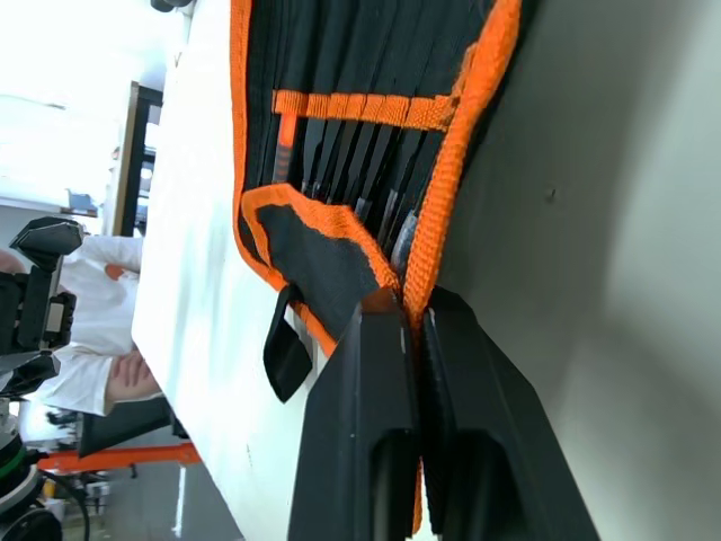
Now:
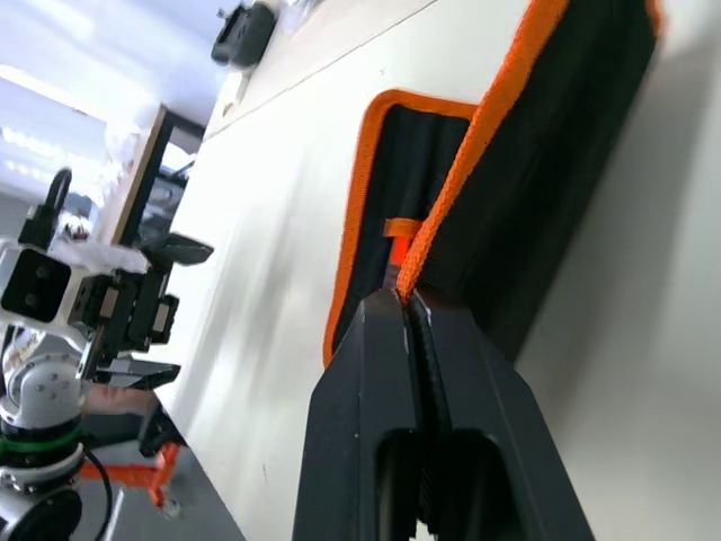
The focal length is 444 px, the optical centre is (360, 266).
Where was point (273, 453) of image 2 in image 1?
[253, 430]
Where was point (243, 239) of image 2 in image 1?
[204, 196]
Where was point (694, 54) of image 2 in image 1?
out of view
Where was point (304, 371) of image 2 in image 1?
hidden
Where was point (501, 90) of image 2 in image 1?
moved
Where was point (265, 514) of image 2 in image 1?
[254, 500]
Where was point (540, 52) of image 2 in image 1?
on the gripper
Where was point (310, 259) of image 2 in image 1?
hidden
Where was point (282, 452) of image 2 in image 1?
[260, 428]
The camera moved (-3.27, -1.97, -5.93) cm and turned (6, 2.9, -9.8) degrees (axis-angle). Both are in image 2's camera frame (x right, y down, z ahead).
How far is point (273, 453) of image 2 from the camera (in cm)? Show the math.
In image 1: (253, 430)
Lens distortion: small
Corrected for the turn = (253, 430) rotated by (-6, -2.9, 9.8) degrees = (191, 464)
Disparity in x = 191 - 273 = -82 px
Pixels from centre = 191 - 360 = -169 px
Depth = (focal length × move right - pixels from centre × move ahead) / disparity = (444 × (-3.27) - (-169) × (-5.93)) / (-82) = (-1451.88 - 1002.17) / (-82) = -2454.05 / (-82) = 29.9 cm
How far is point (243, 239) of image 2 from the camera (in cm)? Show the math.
In image 1: (204, 196)
Lens distortion: small
Corrected for the turn = (204, 196) rotated by (-6, -2.9, 9.8) degrees = (191, 215)
Disparity in x = 191 - 243 = -52 px
Pixels from centre = 191 - 360 = -169 px
Depth = (focal length × move right - pixels from centre × move ahead) / disparity = (444 × (-3.27) - (-169) × (-5.93)) / (-52) = (-1451.88 - 1002.17) / (-52) = -2454.05 / (-52) = 47.2 cm
